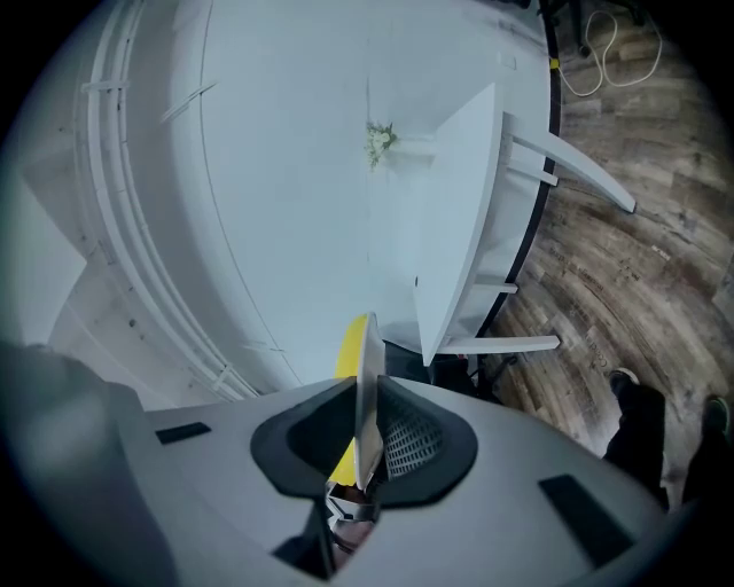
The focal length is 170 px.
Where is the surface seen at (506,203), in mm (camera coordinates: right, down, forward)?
(807, -520, 794)

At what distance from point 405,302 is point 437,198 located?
33.02 inches

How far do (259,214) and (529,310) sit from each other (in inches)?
76.72

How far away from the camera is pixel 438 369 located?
0.981m

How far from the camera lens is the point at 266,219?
40.80 inches

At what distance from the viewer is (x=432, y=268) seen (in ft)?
2.347

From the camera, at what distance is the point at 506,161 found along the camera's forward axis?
25.4cm

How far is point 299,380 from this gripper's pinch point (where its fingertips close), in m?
2.994

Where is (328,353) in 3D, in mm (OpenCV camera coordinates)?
(-468, 720, 1923)

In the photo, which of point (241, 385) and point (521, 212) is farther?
point (241, 385)

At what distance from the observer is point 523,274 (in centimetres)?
98.7

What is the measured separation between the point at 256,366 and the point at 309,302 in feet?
6.806

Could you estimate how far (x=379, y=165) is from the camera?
2.629 feet

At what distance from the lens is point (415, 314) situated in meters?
1.407

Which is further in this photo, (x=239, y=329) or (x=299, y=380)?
(x=299, y=380)

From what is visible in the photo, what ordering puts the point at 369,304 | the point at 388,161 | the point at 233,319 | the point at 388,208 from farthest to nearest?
the point at 233,319
the point at 369,304
the point at 388,208
the point at 388,161

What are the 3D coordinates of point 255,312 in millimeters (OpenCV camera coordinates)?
(-1197, 217, 1629)

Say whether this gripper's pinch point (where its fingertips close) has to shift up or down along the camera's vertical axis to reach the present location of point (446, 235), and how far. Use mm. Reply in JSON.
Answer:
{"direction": "up", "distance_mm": 245}

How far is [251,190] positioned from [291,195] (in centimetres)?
30.8

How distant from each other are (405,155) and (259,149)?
2.806ft

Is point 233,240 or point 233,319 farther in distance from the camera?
point 233,319

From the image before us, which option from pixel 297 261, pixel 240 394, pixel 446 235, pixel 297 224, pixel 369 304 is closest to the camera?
pixel 446 235

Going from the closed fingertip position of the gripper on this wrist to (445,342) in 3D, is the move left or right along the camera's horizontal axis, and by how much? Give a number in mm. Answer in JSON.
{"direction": "right", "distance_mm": 314}

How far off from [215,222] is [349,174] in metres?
1.149

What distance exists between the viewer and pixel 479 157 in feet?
0.960

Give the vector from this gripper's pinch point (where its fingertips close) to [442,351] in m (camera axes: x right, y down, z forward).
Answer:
(0.322, 0.204, 0.586)

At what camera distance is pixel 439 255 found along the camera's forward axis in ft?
2.054
